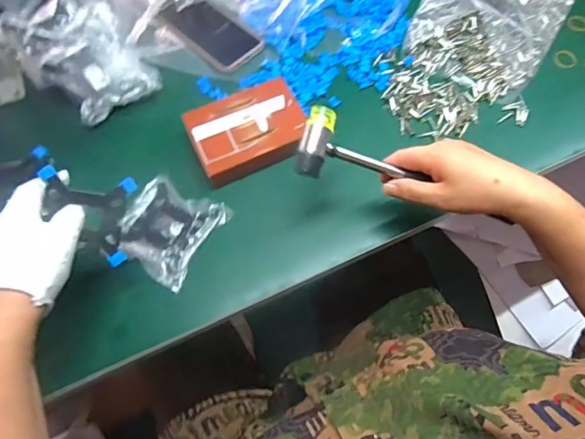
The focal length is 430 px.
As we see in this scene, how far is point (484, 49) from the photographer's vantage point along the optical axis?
59.1 cm

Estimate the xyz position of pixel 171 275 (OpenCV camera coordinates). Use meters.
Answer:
(-0.130, 0.060, 0.496)

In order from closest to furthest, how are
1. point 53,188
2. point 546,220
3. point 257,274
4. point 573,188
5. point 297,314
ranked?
1. point 546,220
2. point 53,188
3. point 257,274
4. point 297,314
5. point 573,188

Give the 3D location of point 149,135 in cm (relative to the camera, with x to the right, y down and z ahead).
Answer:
(-18.9, -11.5, 60.6)

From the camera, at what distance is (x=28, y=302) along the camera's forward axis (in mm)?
378

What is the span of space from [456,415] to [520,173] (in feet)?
0.808

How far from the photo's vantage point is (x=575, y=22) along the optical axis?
61.2cm

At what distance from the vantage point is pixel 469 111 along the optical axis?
1.830ft

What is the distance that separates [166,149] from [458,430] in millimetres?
491

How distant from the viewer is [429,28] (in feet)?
2.016

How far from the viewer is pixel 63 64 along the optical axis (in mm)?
575

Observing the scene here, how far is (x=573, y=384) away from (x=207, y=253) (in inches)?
14.97

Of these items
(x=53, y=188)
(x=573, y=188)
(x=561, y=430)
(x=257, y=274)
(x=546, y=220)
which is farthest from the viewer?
(x=573, y=188)

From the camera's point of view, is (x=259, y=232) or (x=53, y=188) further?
(x=259, y=232)

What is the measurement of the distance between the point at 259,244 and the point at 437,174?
0.220 metres

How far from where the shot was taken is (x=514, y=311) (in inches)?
35.80

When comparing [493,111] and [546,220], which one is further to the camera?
[493,111]

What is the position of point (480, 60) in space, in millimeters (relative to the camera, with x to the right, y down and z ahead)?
(272, -229, 588)

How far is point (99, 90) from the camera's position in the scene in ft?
1.926

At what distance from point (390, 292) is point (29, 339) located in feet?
1.702

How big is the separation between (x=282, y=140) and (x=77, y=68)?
283 mm

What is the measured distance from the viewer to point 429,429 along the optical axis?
0.833 feet

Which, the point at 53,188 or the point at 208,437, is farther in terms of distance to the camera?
the point at 208,437
